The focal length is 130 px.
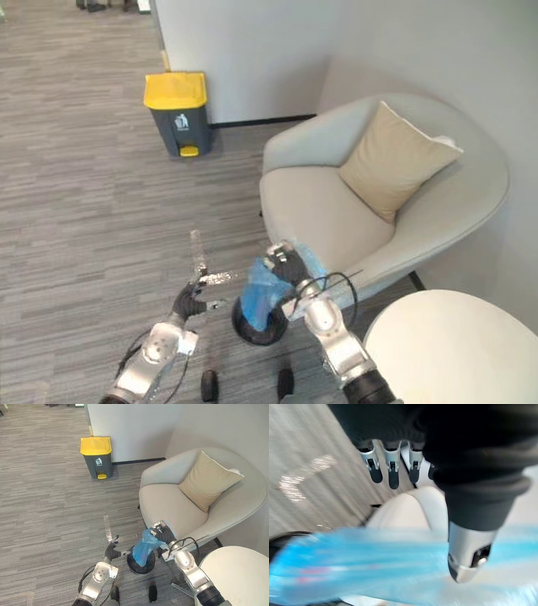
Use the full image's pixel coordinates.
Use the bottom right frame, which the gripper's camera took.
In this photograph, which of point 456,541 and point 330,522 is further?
point 330,522

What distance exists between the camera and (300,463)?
25.55 inches

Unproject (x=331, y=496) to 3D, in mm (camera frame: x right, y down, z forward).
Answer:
(-455, -69, 762)

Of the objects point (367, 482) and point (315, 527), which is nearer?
point (315, 527)

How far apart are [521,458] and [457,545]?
0.046 metres

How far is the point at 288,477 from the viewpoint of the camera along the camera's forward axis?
587 millimetres

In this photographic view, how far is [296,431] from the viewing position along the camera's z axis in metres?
0.654

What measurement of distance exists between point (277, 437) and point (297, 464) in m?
0.134

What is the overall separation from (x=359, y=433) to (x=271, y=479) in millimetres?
724

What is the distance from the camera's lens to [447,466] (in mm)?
51

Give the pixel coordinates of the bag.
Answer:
(353, 564)

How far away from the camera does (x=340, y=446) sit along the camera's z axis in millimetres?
901

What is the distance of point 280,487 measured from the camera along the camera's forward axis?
1.815 ft

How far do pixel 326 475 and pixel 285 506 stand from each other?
0.937ft

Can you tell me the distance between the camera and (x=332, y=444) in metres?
0.844

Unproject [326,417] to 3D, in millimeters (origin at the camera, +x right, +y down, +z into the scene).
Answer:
(-540, -605, 843)

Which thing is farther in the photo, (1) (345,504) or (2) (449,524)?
(1) (345,504)

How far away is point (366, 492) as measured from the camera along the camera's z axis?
1.043m
